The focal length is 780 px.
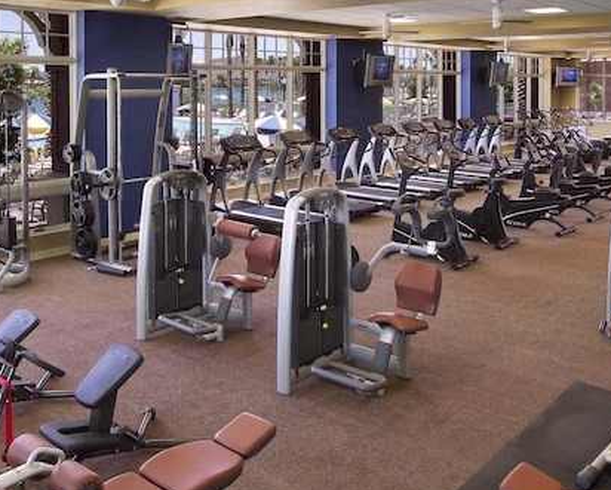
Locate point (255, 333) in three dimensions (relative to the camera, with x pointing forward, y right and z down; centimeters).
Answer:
(519, -33, 59)

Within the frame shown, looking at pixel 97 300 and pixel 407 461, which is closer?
pixel 407 461

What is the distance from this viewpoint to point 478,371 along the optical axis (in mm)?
4401

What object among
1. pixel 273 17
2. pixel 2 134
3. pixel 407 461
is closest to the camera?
pixel 407 461

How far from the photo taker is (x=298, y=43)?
1131 centimetres

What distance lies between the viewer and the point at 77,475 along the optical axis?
2.06 meters

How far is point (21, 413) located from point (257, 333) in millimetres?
1656

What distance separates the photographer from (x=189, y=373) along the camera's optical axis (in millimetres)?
4467

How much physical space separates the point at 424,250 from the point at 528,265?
3243 millimetres

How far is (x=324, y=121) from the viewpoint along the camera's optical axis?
11627 millimetres

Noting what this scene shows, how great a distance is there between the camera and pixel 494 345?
4.85 metres

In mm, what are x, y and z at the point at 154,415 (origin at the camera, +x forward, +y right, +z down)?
(3876, -739, 839)

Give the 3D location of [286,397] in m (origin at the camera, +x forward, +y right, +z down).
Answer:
(4.10, -0.10, 0.80)

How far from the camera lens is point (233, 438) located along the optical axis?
2.69m

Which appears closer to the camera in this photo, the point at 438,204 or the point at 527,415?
the point at 527,415

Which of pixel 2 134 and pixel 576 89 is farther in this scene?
pixel 576 89

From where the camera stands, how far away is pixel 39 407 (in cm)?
403

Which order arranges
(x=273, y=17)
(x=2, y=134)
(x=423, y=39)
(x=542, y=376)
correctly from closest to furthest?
1. (x=542, y=376)
2. (x=2, y=134)
3. (x=273, y=17)
4. (x=423, y=39)

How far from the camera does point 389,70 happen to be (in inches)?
473

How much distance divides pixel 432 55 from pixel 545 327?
10.2m

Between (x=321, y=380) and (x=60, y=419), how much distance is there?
1.35m

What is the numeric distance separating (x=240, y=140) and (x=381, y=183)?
3046 mm

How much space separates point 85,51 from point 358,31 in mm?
4753
